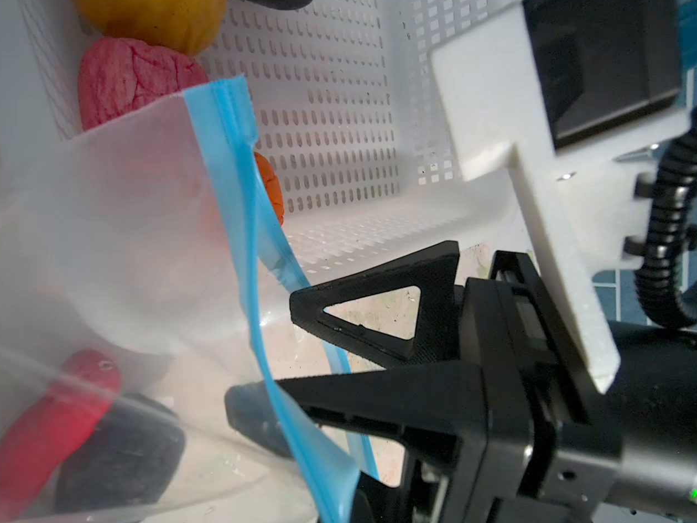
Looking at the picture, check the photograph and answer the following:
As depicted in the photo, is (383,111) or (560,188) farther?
(383,111)

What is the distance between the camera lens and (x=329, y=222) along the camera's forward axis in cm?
33.7

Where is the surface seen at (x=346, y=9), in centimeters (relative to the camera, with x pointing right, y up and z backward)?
(-0.3, 21.0, -35.4)

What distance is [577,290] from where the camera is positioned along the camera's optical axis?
93 mm

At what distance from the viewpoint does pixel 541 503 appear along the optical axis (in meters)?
0.086

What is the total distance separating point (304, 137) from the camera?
0.328 meters

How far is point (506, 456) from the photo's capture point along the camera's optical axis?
83 millimetres

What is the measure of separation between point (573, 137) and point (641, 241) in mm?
41

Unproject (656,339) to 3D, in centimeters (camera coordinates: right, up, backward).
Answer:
(9.4, -2.3, -11.4)

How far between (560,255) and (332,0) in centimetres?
33.6

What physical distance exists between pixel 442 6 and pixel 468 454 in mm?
357

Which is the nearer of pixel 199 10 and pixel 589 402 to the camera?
pixel 589 402

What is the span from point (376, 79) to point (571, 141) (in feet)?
1.073

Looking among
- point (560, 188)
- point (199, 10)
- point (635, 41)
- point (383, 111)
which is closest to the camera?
point (635, 41)

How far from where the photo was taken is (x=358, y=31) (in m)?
0.364

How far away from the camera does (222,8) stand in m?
0.192

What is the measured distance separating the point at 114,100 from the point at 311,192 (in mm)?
185

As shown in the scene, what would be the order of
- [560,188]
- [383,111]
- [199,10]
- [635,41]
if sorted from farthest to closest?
1. [383,111]
2. [199,10]
3. [560,188]
4. [635,41]

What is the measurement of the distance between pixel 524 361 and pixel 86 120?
190 millimetres

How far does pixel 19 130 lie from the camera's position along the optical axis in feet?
0.418

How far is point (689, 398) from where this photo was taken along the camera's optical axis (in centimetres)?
9.8

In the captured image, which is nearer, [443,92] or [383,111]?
[443,92]

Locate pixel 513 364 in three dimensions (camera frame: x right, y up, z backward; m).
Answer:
(0.044, -0.026, -0.099)
